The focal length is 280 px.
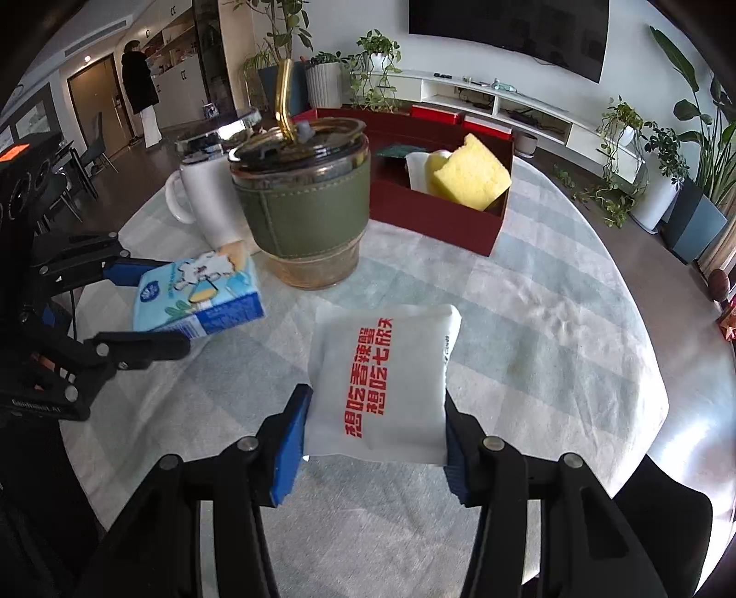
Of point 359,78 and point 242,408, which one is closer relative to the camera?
point 242,408

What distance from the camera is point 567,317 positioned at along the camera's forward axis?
0.191m

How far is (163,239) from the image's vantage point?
261mm

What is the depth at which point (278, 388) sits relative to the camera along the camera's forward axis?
16.5cm

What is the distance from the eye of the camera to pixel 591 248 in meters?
0.244

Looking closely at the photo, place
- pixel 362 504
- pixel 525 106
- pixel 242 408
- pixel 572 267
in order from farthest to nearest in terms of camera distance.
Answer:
pixel 525 106 → pixel 572 267 → pixel 242 408 → pixel 362 504

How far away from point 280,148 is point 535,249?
23.9cm

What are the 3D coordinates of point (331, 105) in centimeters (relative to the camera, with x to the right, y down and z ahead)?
(-27.7, -159.8, 165.1)

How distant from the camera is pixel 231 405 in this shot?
15.8 cm

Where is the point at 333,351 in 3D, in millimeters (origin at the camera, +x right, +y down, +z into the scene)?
(-15, 13, 116)

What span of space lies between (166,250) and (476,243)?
0.317 meters

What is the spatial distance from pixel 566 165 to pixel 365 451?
2.189 metres

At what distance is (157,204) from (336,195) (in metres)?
0.373

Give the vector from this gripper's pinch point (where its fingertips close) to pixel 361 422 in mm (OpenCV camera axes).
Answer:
(-4, 1, -32)

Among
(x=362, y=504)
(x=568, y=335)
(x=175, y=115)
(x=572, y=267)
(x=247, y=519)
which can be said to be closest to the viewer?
(x=247, y=519)

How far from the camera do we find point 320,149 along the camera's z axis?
0.392 ft

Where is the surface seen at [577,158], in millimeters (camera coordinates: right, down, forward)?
(1483, -1147, 1340)

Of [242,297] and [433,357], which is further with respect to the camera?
[242,297]

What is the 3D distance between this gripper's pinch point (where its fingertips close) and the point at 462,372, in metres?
0.070

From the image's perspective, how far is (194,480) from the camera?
60 mm

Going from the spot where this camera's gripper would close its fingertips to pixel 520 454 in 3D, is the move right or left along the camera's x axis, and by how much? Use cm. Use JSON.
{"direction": "right", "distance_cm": 4.3}

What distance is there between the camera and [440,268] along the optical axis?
21.9 cm

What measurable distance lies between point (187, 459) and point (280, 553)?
0.265ft

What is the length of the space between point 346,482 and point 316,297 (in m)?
0.128

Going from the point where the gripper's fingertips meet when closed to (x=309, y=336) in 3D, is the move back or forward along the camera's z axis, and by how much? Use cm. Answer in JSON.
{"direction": "forward", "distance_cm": 5.6}

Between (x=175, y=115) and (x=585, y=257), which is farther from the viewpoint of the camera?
(x=175, y=115)

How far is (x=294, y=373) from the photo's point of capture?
0.171 meters
